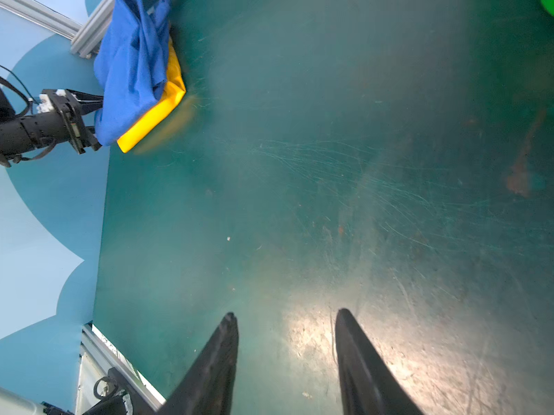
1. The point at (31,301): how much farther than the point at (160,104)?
13.2 cm.
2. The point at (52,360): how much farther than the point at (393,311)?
40.2 cm.
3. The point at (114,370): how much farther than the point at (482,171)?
34.0 cm.
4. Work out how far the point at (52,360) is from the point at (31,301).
15.8 cm.
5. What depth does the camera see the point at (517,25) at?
15.9 cm.
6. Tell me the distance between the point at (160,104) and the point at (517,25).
47.3 cm.
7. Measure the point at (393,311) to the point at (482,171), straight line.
12.4 cm.
